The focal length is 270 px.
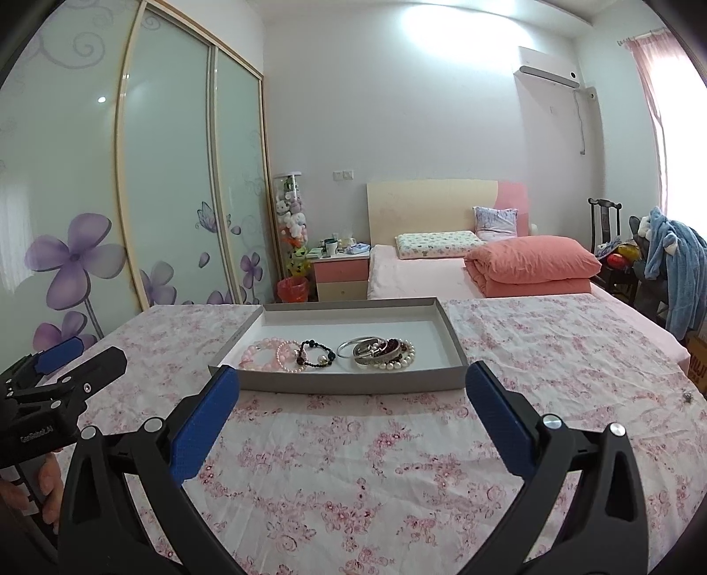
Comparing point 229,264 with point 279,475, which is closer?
point 279,475

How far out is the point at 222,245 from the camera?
162.9 cm

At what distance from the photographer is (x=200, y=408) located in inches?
2.93

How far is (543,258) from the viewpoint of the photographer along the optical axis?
1080 mm

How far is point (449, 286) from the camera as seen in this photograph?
1.403 metres

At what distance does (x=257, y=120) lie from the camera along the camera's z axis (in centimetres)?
201.3

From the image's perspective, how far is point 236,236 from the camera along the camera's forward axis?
1.773 metres

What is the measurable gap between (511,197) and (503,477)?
249.8 cm

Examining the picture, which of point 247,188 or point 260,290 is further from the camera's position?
point 260,290

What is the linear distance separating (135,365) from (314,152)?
2.275 m

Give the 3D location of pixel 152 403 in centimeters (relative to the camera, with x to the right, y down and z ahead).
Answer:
(-27.7, 16.1, 27.6)

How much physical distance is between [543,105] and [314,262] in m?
2.784

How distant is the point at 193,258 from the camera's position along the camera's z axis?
1.333 m

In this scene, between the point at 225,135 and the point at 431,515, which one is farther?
the point at 225,135

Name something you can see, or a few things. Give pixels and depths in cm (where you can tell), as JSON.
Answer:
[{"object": "silver bangle", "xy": [354, 347]}, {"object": "shallow grey tray", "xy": [349, 381], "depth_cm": 29.2}, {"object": "floral cloth", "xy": [552, 354], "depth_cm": 31.0}, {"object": "black bead bracelet", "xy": [314, 354]}]

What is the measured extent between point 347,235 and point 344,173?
1.845 feet

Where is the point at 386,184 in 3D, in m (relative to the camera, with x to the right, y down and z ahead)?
(0.282, -0.867, 2.188)

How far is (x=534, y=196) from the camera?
2.095m
